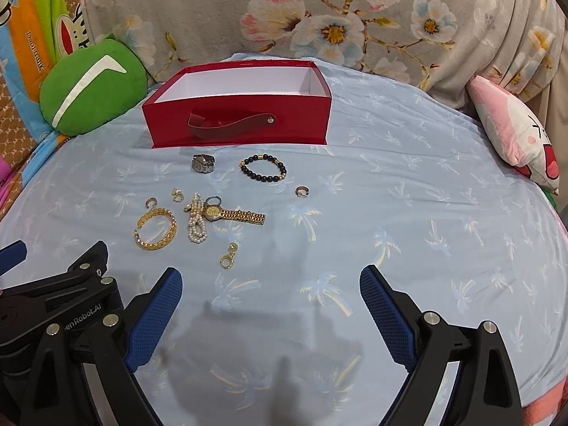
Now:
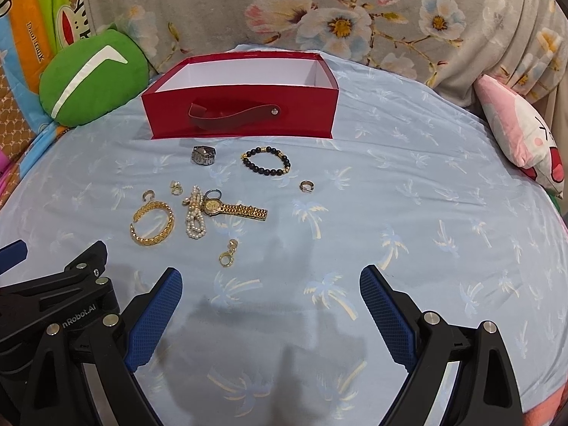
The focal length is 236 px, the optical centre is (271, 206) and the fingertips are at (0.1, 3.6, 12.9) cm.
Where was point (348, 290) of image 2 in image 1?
[342, 288]
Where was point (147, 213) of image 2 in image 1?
[150, 219]
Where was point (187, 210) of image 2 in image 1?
[189, 216]
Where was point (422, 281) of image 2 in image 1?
[413, 279]
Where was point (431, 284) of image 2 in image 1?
[423, 281]
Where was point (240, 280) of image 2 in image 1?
[240, 280]
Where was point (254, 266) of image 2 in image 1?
[253, 267]
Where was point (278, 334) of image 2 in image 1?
[276, 332]
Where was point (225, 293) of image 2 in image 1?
[226, 293]
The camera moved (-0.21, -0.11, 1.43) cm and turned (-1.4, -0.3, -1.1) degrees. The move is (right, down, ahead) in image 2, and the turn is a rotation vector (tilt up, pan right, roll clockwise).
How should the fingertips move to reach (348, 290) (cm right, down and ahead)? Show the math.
Same point in image 1: (342, 288)
Lens distortion: small
Corrected for the turn = (342, 288) rotated by (1.4, 0.3, 1.1) degrees = (341, 283)
Disparity in x = 341 - 348 = -7 px, too small to triangulate
Depth ~ 20.4 cm
Right of the camera ~ 7.2 cm
Down from the camera ~ 7.8 cm
Offset = (right, down, depth) - fingertips = (7.2, 7.8, 20.4) - (0.1, 3.6, 12.9) = (7.1, 4.2, 7.5) cm
Would closing now pinch that exact spot? no
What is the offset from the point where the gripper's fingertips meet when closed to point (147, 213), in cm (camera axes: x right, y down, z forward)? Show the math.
Same point in image 1: (150, 219)
Lens distortion: too large to triangulate
Depth ~ 26.7 cm
Right of the camera ~ -15.6 cm
Down from the camera ~ 0.8 cm
Offset = (right, down, depth) - fingertips = (-15.6, 0.8, 26.7) - (0.1, 3.6, 12.9) = (-15.7, -2.8, 13.8) cm
Would closing now pinch that exact spot? no
